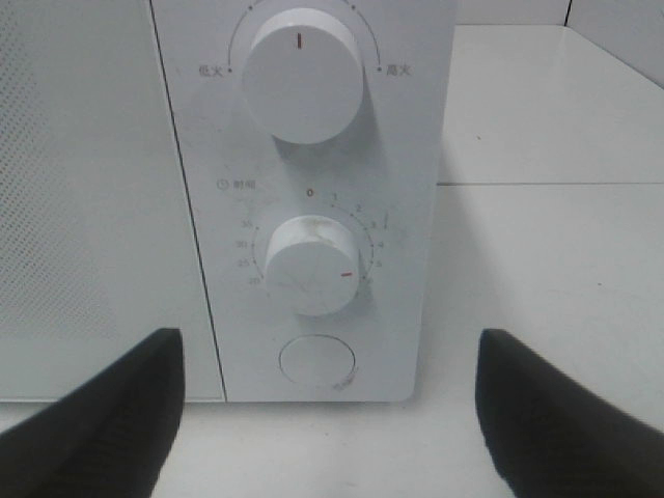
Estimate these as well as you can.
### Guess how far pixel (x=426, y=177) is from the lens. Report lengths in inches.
8in

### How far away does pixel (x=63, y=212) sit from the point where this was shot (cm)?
20cm

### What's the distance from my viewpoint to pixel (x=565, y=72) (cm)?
76cm

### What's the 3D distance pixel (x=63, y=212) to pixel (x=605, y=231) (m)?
0.38m

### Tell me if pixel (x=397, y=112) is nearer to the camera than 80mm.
No

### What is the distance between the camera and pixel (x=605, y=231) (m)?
0.41m

